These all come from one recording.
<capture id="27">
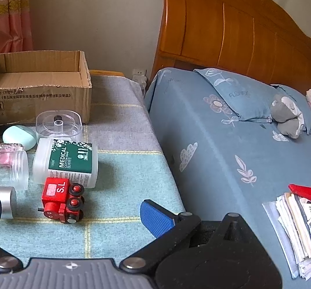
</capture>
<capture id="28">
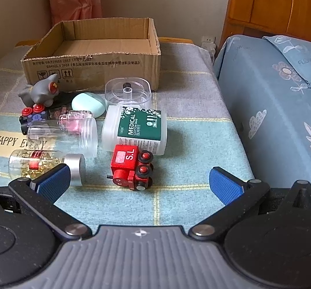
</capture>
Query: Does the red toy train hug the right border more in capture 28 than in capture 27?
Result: Yes.
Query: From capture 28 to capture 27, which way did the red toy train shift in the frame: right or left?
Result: Left.
